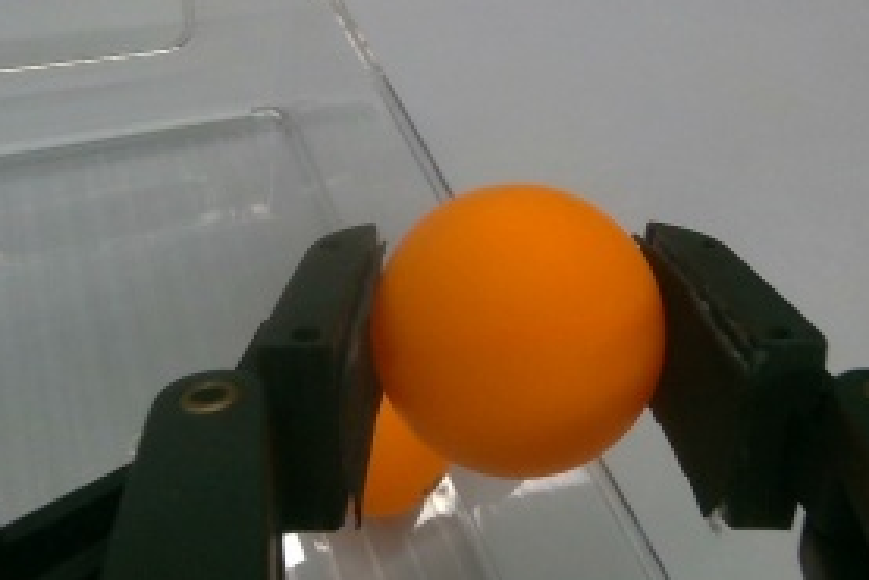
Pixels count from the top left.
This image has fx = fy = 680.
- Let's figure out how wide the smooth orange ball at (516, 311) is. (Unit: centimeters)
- 3.4 centimeters.
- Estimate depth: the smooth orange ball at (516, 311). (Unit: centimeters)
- 6.9 centimeters.
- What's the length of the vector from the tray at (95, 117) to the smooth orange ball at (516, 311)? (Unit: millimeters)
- 240 millimeters.
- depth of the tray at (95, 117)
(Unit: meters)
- 0.257 meters.
